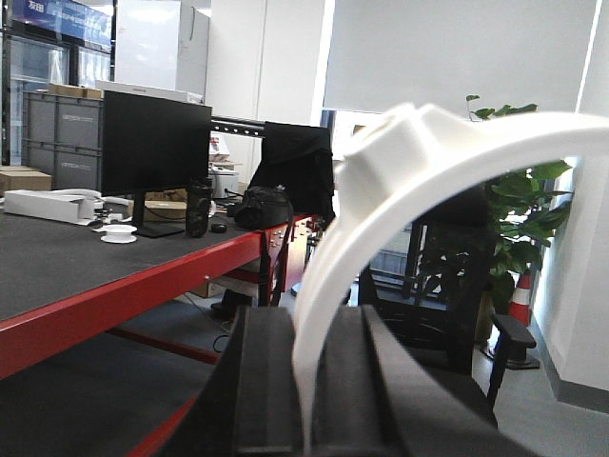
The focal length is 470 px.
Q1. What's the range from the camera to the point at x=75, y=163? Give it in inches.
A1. about 85.0 inches

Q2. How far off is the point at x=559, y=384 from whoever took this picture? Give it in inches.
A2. about 95.4 inches

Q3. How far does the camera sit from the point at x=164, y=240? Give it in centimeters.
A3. about 163.8 centimeters

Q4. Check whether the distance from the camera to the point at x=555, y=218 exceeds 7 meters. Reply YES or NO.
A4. NO

